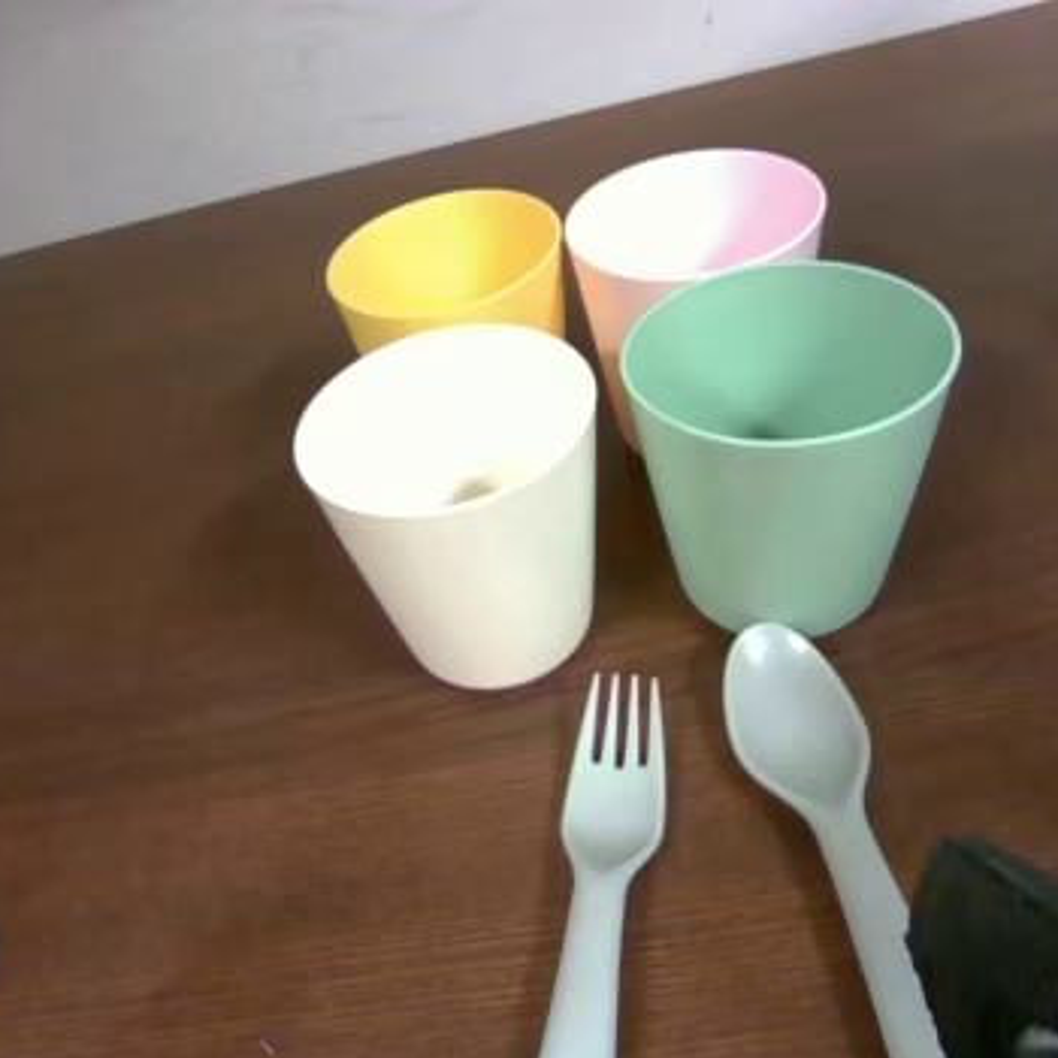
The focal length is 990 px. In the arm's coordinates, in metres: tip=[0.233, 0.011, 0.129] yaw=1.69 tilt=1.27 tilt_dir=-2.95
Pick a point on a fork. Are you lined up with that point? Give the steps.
Fork: at (618, 781)
Going straight down, the gripper lands: below the picture
Gap right in the picture ≈ 0.013 m
Gap up in the picture ≈ 0.097 m
Picture right, in the arm's axes = (cos(yaw), sin(yaw)) = (cos(1.69), sin(1.69)) = (-0.119, 0.993)
Picture up, in the arm's axes = (-sin(yaw), cos(yaw)) = (-0.993, -0.119)
Move = gap right · picture right + gap up · picture up = 0.013 · (-0.119, 0.993) + 0.097 · (-0.993, -0.119) = (-0.098, 0.001) m
New position = tip + move = (0.233, 0.011) + (-0.098, 0.001) = (0.135, 0.012) m
Length of the move = √((-0.098)² + 0.001²) = 0.098 m
Lined up (within 0.02 m)? 0.098 ≥ 0.02, so no
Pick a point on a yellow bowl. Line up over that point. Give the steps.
Yellow bowl: at (448, 261)
Going straight down, the gripper lands: below the picture
Gap right in the picture ≈ -0.021 m
Gap up in the picture ≈ 0.274 m
Picture right, in the arm's axes = (cos(yaw), sin(yaw)) = (cos(1.69), sin(1.69)) = (-0.119, 0.993)
Picture up, in the arm's axes = (-sin(yaw), cos(yaw)) = (-0.993, -0.119)
Move = gap right · picture right + gap up · picture up = -0.021 · (-0.119, 0.993) + 0.274 · (-0.993, -0.119) = (-0.270, -0.053) m
New position = tip + move = (0.233, 0.011) + (-0.270, -0.053) = (-0.037, -0.042) m
Length of the move = √((-0.270)² + (-0.053)²) = 0.275 m
Lined up before moving (within 0.02 m)? 0.275 ≥ 0.02, so no
